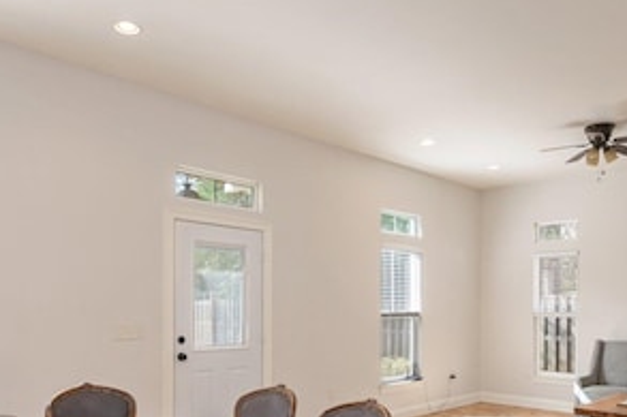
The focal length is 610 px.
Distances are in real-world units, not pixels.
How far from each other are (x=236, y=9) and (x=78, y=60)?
1412 millimetres

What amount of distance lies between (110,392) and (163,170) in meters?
2.20

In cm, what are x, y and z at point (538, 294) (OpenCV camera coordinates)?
(289, 112, 769)

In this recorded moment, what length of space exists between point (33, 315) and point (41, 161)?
1.02 metres

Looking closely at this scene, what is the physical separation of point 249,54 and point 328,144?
87.3 inches

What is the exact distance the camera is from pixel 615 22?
3.66 m

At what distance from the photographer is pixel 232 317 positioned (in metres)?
5.19

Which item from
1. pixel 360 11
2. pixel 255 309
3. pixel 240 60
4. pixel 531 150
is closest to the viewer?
pixel 360 11

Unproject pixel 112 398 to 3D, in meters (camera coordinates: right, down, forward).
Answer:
(-1.02, 0.97, 3.00)

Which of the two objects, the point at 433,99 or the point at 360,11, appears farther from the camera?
the point at 433,99

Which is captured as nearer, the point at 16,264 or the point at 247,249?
the point at 16,264

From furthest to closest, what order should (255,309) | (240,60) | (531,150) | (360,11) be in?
(531,150) > (255,309) > (240,60) > (360,11)

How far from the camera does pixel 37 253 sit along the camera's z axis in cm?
404

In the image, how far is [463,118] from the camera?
17.9ft

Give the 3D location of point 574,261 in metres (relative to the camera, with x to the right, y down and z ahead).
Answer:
(3.22, 0.69, 7.43)

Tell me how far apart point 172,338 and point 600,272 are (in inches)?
202

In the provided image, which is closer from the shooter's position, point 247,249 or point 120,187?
point 120,187

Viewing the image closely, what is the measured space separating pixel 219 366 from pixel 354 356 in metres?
1.79

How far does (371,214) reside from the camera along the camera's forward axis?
6.70 metres

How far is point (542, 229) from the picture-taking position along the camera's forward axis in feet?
25.4

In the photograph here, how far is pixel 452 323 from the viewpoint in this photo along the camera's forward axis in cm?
769

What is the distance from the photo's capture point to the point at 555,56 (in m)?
4.14

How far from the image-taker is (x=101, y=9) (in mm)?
3621
